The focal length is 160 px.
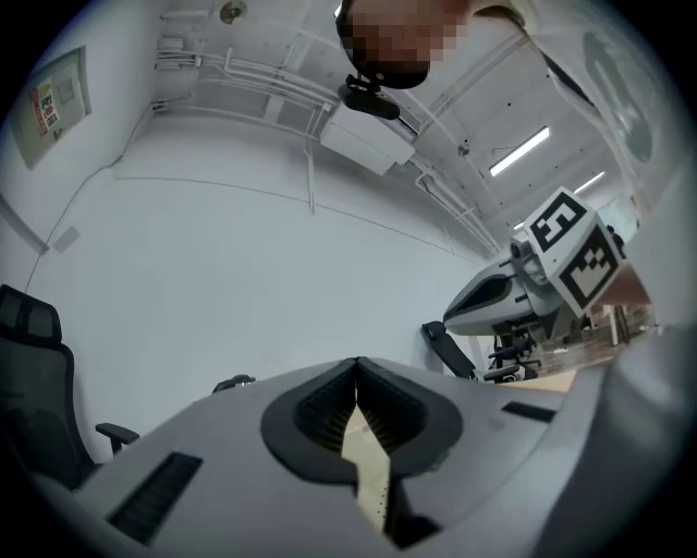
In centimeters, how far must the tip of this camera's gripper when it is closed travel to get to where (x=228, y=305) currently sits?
88.8

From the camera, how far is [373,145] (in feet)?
4.928

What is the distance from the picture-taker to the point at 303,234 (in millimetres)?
1153

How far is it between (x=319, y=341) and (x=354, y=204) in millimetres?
1379

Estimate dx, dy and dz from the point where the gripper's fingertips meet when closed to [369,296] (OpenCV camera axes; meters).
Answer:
(0.148, 0.088, 1.140)

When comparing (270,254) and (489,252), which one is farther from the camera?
(489,252)

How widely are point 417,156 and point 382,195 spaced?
72.5 centimetres

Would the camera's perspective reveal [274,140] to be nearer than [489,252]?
Yes

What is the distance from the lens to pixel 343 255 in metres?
1.275

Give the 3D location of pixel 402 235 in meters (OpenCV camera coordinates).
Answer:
(0.636, -0.515, 1.886)

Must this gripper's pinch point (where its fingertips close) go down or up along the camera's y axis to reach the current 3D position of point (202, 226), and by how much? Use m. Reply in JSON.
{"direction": "up", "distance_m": 0.376}

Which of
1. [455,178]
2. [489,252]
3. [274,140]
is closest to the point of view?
[274,140]

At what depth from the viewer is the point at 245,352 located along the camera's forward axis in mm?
690

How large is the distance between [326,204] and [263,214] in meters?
0.591

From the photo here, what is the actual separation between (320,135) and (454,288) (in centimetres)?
262.2

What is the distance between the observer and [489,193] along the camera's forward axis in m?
2.944

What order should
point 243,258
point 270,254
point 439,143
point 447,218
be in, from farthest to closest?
point 447,218 → point 439,143 → point 270,254 → point 243,258

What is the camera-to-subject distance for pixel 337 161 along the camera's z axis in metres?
1.854

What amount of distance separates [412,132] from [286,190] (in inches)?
60.01

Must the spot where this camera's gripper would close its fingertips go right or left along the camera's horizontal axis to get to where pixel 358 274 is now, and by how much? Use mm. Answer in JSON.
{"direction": "right", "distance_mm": 65}

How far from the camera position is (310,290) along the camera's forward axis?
101.5cm

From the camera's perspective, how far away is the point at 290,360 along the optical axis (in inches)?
31.04

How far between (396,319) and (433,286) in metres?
0.848

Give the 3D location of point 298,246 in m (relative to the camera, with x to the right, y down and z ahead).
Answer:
(-0.349, -0.220, 1.093)

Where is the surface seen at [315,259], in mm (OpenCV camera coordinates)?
(-239, -131, 1124)

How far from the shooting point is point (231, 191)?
96.4 centimetres
